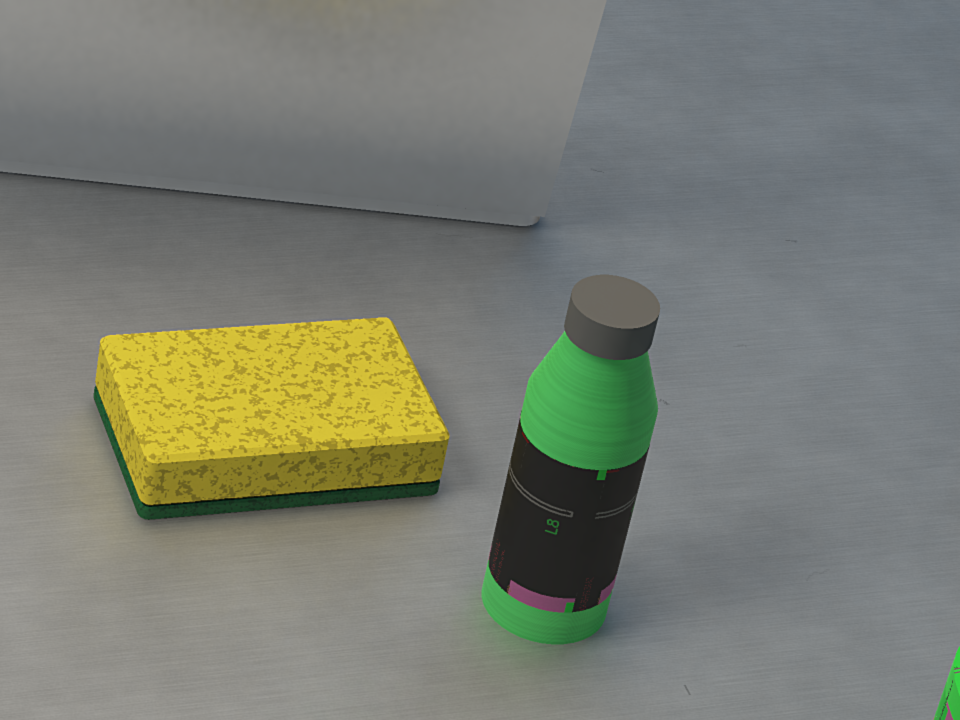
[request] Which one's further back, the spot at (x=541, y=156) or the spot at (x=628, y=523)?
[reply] spot at (x=541, y=156)
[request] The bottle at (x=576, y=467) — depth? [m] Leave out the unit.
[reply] 1.08
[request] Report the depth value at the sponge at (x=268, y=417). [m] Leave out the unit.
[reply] 1.16
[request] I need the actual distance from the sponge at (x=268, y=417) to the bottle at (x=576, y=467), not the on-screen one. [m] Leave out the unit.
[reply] 0.13
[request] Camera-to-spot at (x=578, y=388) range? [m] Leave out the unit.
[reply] 1.07
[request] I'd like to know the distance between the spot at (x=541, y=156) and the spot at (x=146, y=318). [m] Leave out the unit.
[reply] 0.18
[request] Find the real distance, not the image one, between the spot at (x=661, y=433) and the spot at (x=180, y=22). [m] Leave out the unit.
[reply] 0.24
